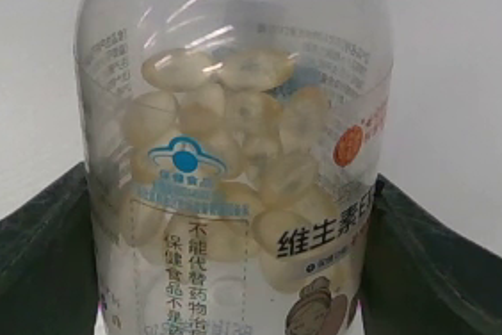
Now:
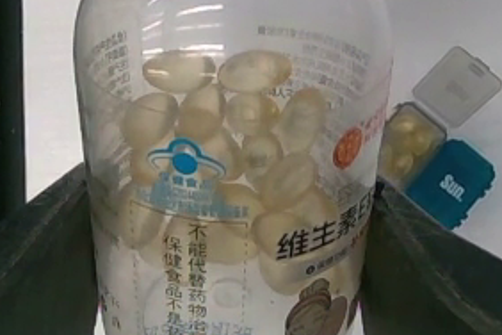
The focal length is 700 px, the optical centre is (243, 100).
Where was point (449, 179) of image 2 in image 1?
hidden
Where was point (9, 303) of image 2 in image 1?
on the gripper
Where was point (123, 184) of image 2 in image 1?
moved
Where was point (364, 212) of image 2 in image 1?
on the gripper
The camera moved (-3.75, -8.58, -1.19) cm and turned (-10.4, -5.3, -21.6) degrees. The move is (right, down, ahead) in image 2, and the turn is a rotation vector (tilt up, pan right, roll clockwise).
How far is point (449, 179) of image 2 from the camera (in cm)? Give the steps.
Match in image 1: hidden, so can't triangulate
Depth ≈ 32.9 cm
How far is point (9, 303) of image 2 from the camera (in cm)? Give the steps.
Match in image 1: it moves with the camera, so can't triangulate
Depth ≈ 8.7 cm
